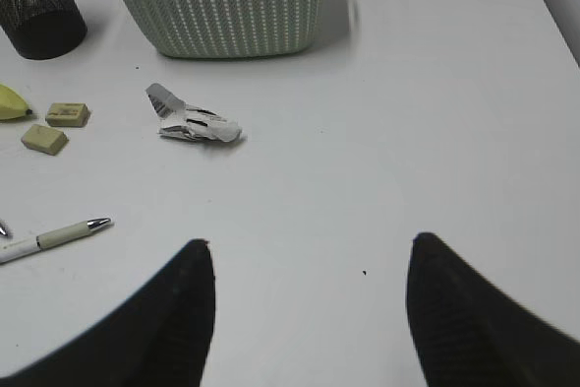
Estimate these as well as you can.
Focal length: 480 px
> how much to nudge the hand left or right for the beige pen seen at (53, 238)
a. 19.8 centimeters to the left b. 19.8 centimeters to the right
a.
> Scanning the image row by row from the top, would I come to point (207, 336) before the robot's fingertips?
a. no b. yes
a.
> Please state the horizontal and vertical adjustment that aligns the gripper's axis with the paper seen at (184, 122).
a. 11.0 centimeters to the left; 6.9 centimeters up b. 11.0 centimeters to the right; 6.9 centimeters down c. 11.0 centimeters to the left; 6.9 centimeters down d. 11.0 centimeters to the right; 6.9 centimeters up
c.
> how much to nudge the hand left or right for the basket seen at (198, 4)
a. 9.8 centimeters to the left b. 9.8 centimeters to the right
a.
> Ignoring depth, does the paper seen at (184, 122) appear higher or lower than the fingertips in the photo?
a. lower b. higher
b.
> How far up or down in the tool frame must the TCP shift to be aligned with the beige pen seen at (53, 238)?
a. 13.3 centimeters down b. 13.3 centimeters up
a.
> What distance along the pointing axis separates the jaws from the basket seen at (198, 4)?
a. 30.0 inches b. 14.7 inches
b.
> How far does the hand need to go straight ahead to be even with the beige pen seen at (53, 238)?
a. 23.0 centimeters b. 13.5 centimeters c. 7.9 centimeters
a.
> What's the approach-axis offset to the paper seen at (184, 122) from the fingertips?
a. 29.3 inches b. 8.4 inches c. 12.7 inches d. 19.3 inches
c.
